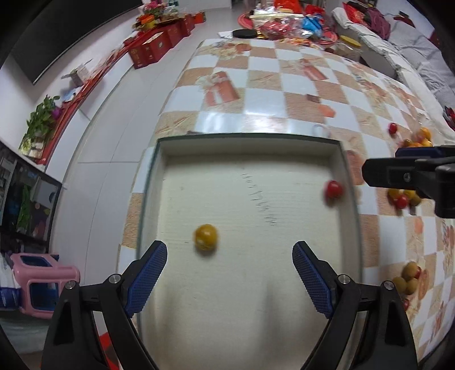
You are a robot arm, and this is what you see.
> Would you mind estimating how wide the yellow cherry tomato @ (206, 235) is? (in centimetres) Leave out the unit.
2.1
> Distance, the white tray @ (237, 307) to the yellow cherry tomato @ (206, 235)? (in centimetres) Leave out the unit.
7.8
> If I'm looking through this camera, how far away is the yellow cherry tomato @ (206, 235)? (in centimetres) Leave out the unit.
15.1
